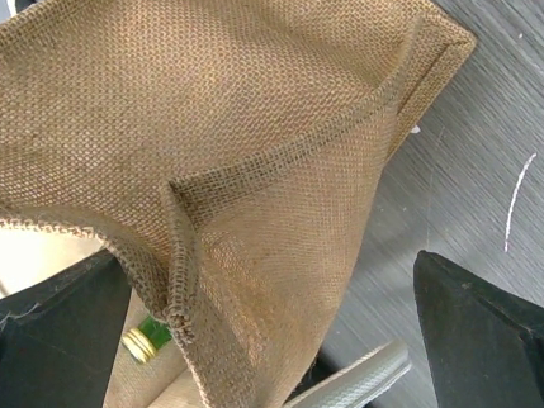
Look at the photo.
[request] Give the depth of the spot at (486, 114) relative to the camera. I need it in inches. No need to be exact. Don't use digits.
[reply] Ten inches
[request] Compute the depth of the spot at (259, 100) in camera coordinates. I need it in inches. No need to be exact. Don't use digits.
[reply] Eight inches
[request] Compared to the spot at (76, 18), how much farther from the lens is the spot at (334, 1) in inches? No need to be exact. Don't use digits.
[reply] Two inches
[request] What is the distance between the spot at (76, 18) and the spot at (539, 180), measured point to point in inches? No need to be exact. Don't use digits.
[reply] Ten inches
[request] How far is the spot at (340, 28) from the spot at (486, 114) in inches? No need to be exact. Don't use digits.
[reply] Four inches
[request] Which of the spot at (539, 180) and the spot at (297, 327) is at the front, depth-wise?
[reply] The spot at (297, 327)
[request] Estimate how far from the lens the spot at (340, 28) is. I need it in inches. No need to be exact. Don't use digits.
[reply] Ten inches
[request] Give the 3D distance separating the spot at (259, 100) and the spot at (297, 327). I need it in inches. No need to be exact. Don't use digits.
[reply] Four inches
